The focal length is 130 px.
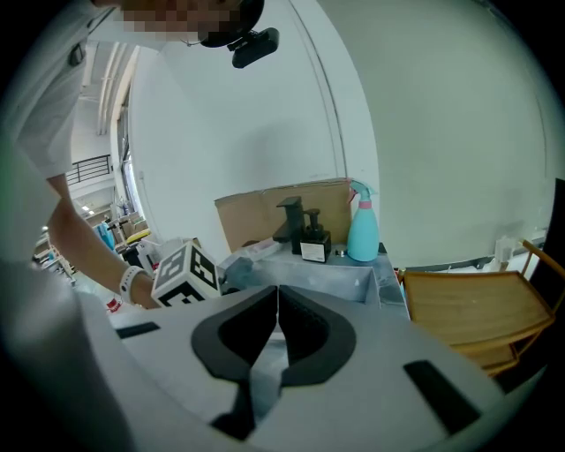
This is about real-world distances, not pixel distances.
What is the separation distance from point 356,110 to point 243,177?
0.46m

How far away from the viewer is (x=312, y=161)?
0.40m

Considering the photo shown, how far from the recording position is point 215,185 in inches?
23.69

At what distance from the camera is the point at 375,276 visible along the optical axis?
24.4 centimetres

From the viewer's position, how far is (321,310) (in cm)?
6.6

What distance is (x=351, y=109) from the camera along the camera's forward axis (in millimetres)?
282

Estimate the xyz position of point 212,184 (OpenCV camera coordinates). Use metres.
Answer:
(-0.352, -0.195, 0.609)

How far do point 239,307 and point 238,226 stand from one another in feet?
1.86

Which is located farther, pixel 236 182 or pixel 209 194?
pixel 209 194

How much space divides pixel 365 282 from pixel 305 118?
0.51m

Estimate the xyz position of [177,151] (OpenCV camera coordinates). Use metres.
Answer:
(-0.662, -0.454, 0.644)

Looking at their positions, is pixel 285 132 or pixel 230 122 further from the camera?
pixel 230 122

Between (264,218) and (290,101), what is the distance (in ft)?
1.42

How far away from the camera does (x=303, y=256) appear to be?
355 millimetres

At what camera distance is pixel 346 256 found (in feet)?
1.10

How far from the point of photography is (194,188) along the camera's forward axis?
0.68 m

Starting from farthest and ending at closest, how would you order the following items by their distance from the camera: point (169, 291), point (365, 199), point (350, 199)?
point (350, 199), point (365, 199), point (169, 291)

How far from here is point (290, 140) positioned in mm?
405

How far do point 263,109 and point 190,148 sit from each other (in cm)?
48.4

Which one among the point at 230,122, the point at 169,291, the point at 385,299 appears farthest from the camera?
the point at 230,122

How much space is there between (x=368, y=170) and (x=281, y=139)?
11.75 inches

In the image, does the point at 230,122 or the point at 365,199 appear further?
the point at 230,122

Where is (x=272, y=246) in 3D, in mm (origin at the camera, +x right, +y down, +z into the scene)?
(-33, 75, 426)
